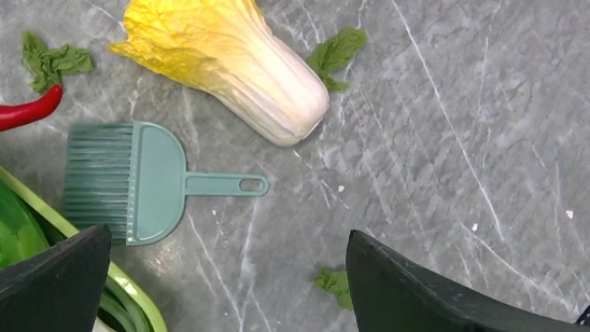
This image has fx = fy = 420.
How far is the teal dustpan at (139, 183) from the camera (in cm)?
40.3
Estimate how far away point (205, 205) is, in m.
0.409
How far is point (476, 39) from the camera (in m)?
0.465
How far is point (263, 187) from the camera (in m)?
0.416
